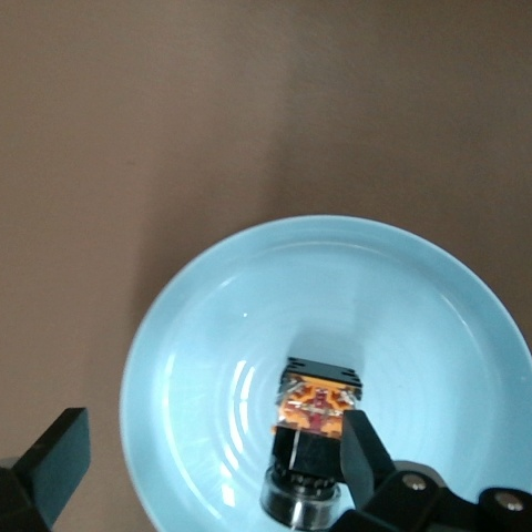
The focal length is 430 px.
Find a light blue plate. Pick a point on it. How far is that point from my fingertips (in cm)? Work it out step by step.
Where the fingertips would meet: pixel (215, 433), depth ~ 16.4 cm
Light blue plate: pixel (354, 293), depth ~ 19.8 cm
Forward = object depth - fingertip depth = 19.8 - 16.4 = 3.4 cm
Right of the fingertips ~ 6.1 cm
Down from the fingertips ~ -5.2 cm
Total distance = sqrt(forward**2 + right**2 + down**2) = sqrt(3.4**2 + 6.1**2 + (-5.2)**2) = 8.7 cm
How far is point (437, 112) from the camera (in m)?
0.20
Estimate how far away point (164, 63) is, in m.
0.21
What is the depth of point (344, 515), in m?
0.09
